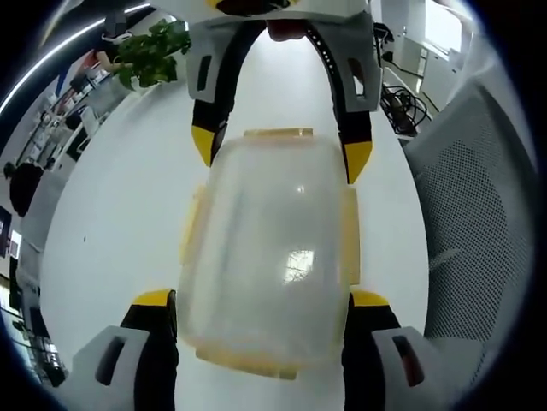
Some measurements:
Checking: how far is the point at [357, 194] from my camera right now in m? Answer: 0.191
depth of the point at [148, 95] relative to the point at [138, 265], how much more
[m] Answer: 0.350
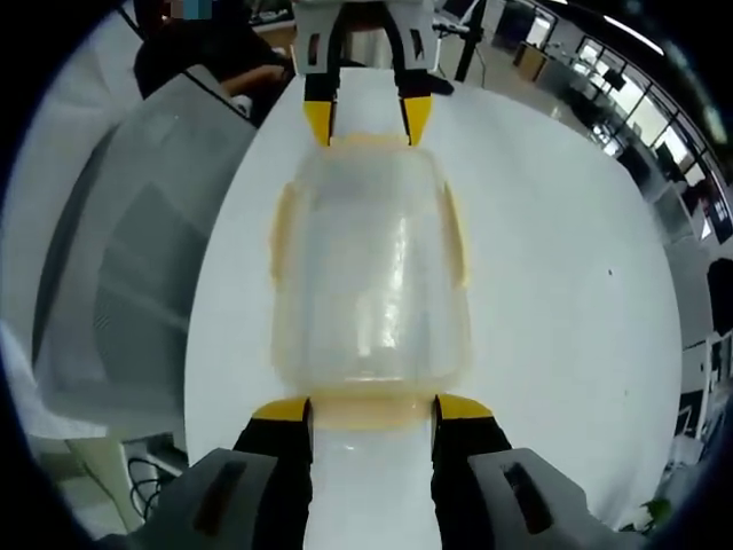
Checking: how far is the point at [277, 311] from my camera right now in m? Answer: 0.208
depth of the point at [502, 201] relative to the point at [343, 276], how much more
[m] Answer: 0.096
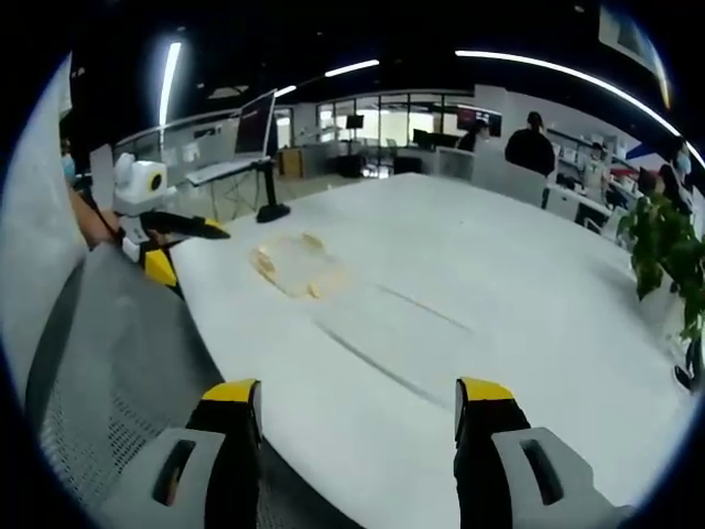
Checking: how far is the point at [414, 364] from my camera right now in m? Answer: 0.221
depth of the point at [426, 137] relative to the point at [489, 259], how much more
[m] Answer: 3.602
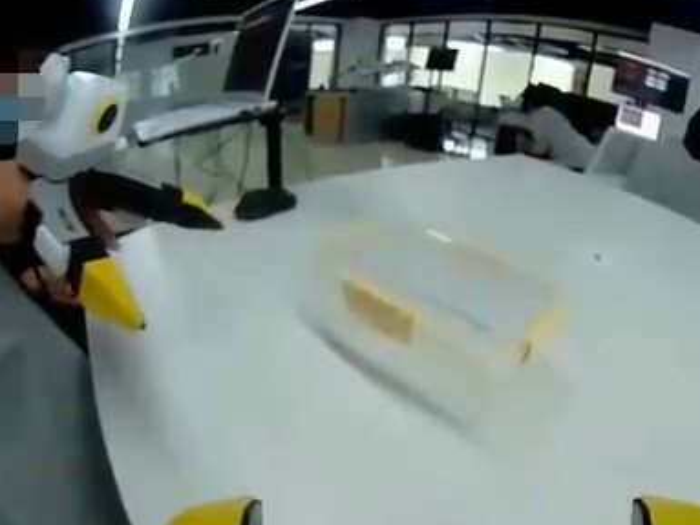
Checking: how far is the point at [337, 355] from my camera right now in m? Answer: 0.298
